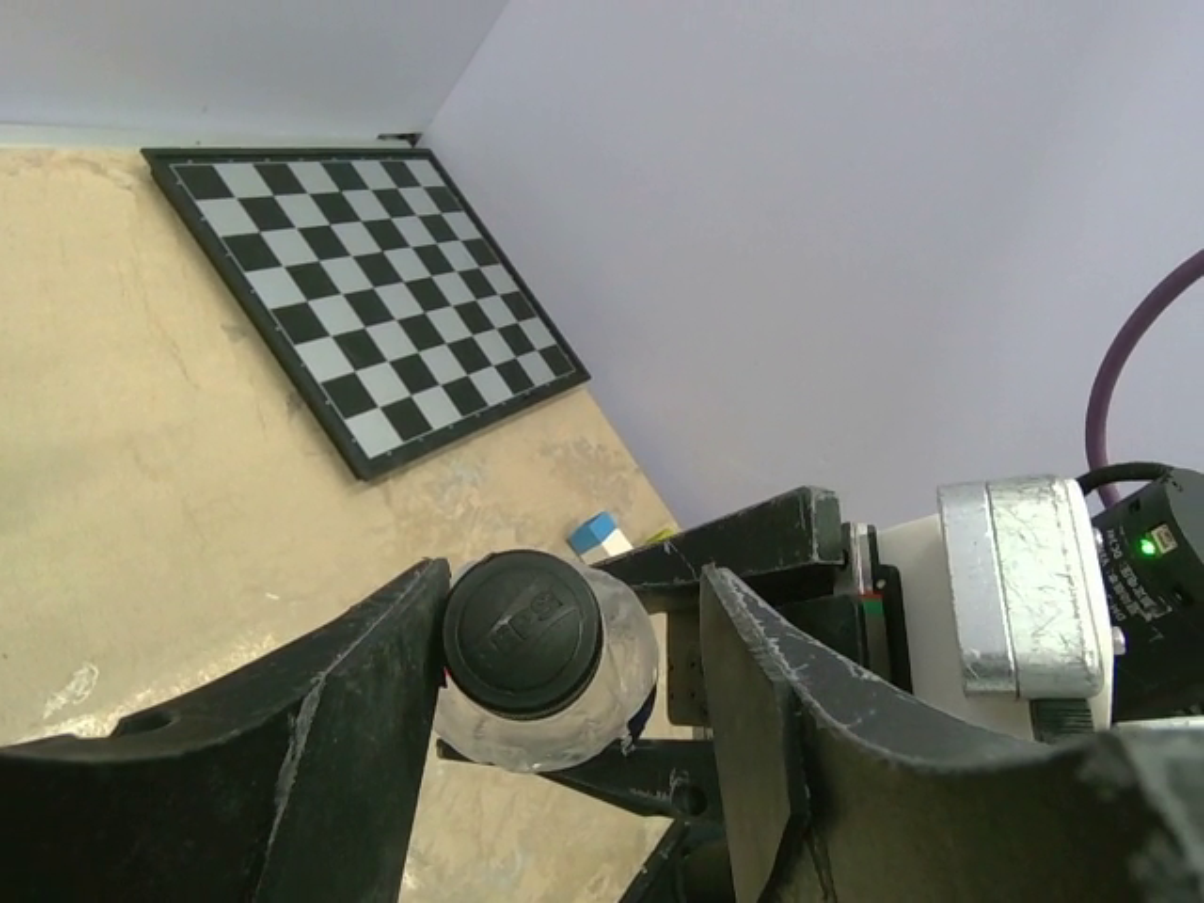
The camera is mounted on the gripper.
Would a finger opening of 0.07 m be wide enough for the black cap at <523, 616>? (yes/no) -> Yes
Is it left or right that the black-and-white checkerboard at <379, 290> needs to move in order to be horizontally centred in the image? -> right
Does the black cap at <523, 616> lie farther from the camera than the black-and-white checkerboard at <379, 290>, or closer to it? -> closer
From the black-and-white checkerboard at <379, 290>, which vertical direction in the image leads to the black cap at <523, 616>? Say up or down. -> down
